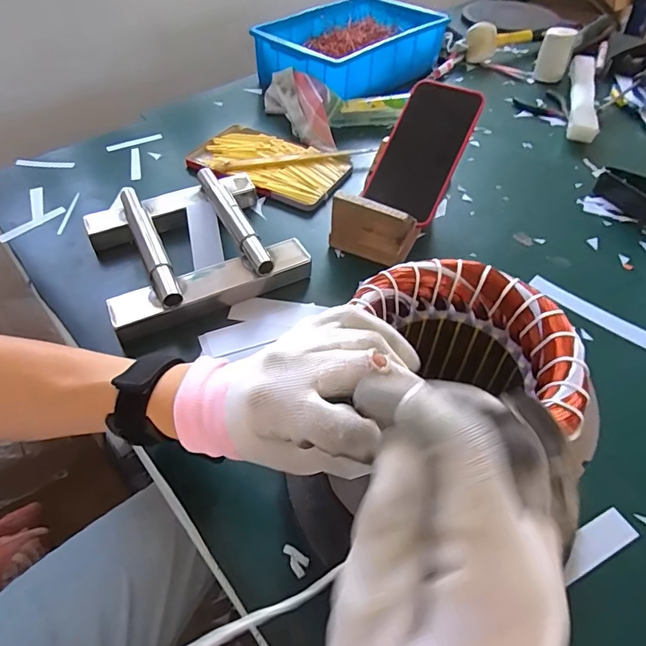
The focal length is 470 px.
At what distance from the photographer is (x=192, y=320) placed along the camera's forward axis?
17.08 inches

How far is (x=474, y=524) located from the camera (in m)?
0.139

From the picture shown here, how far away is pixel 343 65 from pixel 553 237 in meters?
0.367

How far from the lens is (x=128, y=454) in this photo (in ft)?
3.527

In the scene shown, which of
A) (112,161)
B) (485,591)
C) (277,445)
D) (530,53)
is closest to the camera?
(485,591)

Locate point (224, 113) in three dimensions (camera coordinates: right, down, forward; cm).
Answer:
(-15.9, -33.6, 71.6)

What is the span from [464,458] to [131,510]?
0.507m

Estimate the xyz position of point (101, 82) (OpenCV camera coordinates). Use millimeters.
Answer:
(-477, -517, 931)

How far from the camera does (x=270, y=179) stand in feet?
1.872

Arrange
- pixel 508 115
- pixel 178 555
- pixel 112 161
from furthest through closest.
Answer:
1. pixel 508 115
2. pixel 112 161
3. pixel 178 555

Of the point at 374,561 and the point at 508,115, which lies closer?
the point at 374,561

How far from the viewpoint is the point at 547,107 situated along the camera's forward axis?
0.740 metres

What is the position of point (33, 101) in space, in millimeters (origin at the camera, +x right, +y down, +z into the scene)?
(-621, -475, 918)

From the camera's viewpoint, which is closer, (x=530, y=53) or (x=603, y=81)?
(x=603, y=81)

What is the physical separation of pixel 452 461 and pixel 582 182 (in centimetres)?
58.5

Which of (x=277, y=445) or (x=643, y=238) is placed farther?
(x=643, y=238)

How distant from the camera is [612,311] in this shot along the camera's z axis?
474 mm

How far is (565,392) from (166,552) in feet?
1.526

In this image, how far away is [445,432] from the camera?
148mm

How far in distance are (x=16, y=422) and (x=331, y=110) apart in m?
0.552

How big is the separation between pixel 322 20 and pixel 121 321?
2.205 feet

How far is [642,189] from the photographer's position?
56.3 centimetres

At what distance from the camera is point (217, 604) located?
90.5 centimetres
